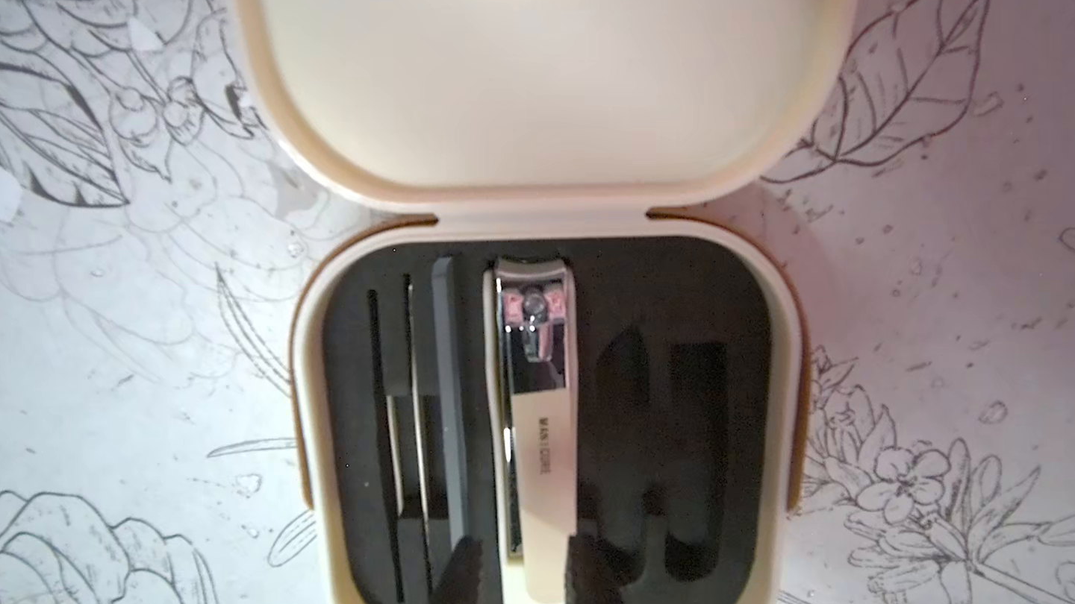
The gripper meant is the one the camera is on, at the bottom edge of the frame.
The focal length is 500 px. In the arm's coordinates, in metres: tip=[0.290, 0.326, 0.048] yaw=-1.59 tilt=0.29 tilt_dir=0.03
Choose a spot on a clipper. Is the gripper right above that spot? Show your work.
Clipper: pixel (529, 414)
Where the gripper would land: (530, 503)
Error right in the picture ≈ 0.001 m
Error up in the picture ≈ 0.021 m
Picture right, in the arm's axes = (cos(yaw), sin(yaw)) = (cos(-1.59), sin(-1.59)) = (-0.019, -1.000)
Picture up, in the arm's axes = (-sin(yaw), cos(yaw)) = (1.000, -0.019)
Move = error right · picture right + error up · picture up = 0.001 · (-0.019, -1.000) + 0.021 · (1.000, -0.019) = (0.021, -0.001) m
Goal = tip + move = (0.290, 0.326) + (0.021, -0.001) = (0.311, 0.325) m
Distance to move = √(0.021² + (-0.001)²) = 0.021 m
Lined up (within 0.02 m)? 0.021 ≥ 0.02, so no
